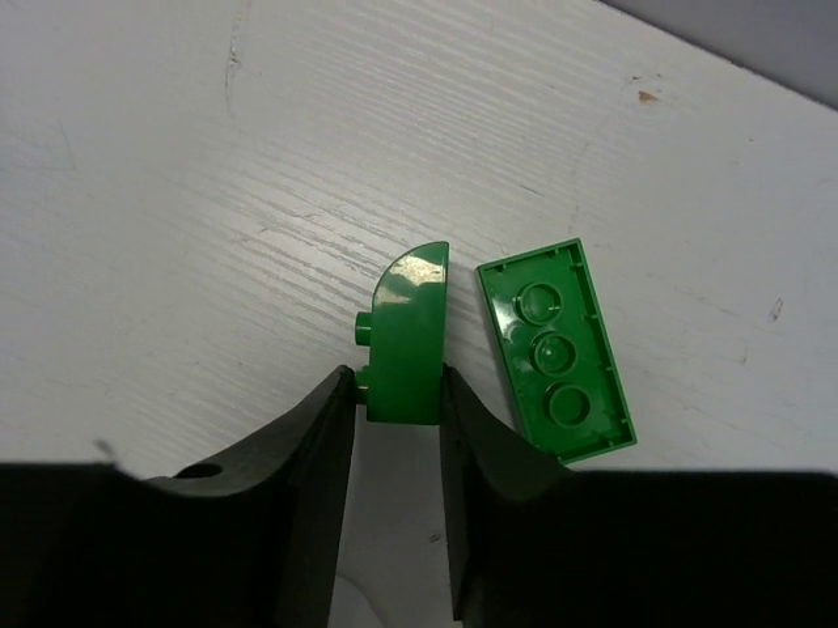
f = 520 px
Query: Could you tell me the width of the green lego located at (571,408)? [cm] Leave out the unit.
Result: 3.2
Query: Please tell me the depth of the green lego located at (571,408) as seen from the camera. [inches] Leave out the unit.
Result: 6.2
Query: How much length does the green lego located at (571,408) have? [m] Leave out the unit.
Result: 0.064
